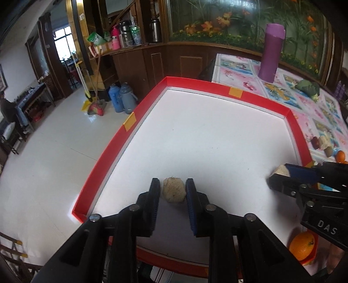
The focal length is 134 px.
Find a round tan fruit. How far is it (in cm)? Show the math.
Position in the image: (174, 190)
Edge pixels: (173, 177), (173, 203)
Apparent span = 203 - 177 = 26 px
Physical span ≈ 2.4 cm
Distance = focal length · physical span / apparent span = 134 · 2.4 / 26 = 12.4 cm
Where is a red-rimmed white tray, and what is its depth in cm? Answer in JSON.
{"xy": [104, 157], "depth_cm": 12.8}
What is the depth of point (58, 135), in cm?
147.5
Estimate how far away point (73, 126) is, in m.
1.556
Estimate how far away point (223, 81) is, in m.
0.296
